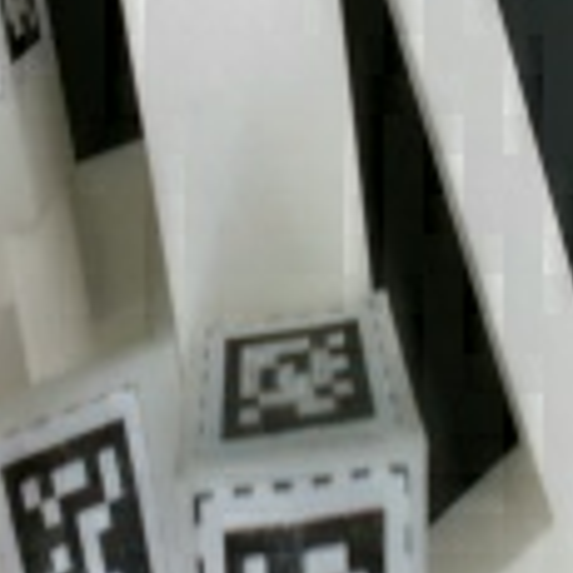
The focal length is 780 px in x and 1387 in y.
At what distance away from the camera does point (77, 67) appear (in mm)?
211

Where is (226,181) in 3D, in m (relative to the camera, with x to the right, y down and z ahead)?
(-0.009, -0.009, 0.117)

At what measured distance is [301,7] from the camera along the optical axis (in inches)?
4.42

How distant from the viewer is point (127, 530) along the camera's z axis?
12.7 cm

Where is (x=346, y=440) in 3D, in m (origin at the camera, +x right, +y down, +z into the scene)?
(0.007, 0.011, 0.095)

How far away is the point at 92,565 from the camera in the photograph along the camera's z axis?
0.418 feet

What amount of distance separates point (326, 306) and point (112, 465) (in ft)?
0.12

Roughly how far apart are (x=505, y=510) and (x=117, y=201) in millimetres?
117

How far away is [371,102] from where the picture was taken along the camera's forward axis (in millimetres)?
216

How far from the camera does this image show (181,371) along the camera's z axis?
0.397ft

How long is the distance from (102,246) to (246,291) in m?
0.09

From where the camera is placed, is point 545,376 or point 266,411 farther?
point 545,376

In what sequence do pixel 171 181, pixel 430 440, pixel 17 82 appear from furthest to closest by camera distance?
1. pixel 430 440
2. pixel 17 82
3. pixel 171 181

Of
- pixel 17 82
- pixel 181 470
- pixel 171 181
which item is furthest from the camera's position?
pixel 17 82

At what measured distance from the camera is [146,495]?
0.13 m

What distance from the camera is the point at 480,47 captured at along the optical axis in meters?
0.18

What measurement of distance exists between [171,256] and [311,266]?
0.83 inches

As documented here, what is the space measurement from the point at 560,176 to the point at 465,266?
3.0cm

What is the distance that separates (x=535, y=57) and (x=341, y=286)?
11.9 cm

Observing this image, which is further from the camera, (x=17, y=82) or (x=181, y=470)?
(x=17, y=82)

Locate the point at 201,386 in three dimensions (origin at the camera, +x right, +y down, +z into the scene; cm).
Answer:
(-1.2, 0.8, 10.8)

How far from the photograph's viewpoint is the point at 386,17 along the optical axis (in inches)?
8.35
